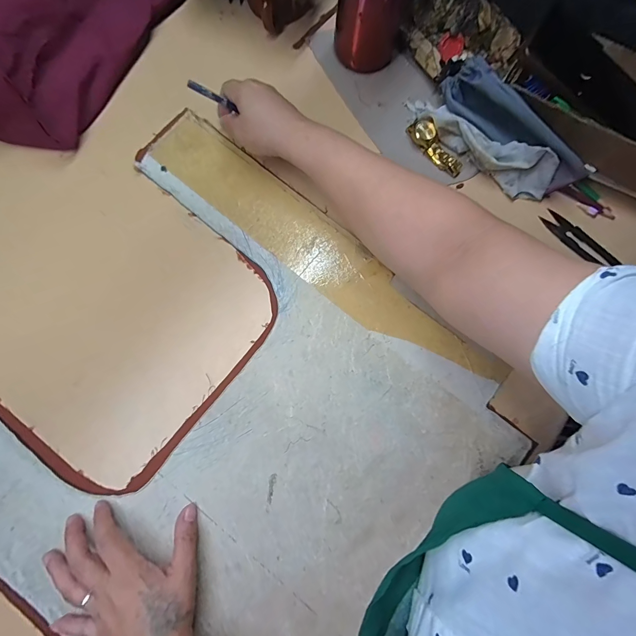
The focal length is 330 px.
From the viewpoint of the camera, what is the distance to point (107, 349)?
1.490 feet

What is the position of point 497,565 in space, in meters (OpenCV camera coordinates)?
(0.101, 0.139, 0.184)

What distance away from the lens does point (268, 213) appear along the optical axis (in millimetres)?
367

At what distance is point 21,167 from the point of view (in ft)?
1.328

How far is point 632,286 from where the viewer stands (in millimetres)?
171

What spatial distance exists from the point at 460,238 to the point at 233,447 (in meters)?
0.279

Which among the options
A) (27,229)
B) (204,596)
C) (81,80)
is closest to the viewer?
(204,596)

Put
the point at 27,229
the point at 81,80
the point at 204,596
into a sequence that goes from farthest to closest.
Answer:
the point at 27,229, the point at 81,80, the point at 204,596

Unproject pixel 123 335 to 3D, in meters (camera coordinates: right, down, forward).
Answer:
(-0.283, 0.025, 0.476)

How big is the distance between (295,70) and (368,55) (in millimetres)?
89

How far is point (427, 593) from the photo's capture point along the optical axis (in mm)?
228

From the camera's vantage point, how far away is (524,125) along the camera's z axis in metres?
0.341

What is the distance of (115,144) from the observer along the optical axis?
455 millimetres

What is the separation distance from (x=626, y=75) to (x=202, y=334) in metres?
0.634

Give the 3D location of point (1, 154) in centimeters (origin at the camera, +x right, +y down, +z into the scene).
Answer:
(-38.4, -19.8, 39.7)

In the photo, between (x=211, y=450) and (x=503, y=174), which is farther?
(x=503, y=174)

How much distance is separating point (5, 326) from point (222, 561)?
1.138 ft

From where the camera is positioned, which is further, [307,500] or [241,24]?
[241,24]

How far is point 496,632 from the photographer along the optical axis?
0.175 meters

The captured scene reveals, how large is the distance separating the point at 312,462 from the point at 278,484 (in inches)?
1.50

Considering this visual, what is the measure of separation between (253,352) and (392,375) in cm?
14.7

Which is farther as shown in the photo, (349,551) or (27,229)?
(27,229)

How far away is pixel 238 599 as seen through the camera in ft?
0.989
